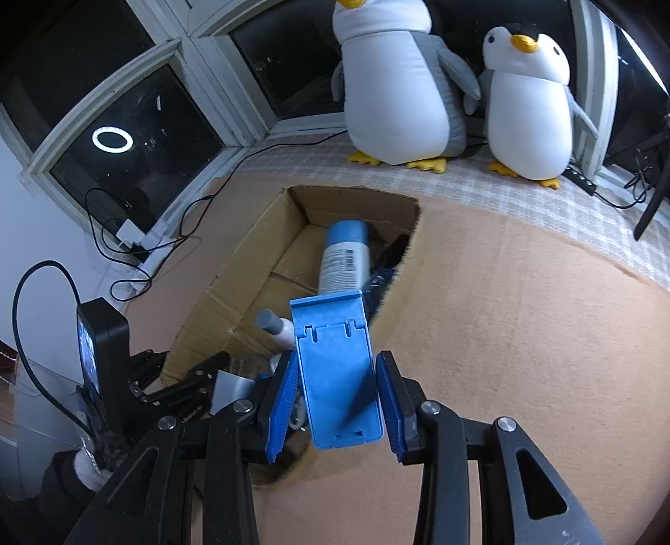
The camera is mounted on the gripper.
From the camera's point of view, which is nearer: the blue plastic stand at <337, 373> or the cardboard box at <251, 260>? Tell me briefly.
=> The blue plastic stand is the nearer one.
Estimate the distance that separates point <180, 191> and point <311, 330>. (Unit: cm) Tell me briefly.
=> That's roughly 59.9 cm.
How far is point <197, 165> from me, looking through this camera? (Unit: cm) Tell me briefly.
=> It's about 52.6 cm away.
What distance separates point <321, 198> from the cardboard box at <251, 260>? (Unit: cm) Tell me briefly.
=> My estimate is 10.3 cm.
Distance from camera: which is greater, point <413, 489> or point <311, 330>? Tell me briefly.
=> It would be point <413, 489>.
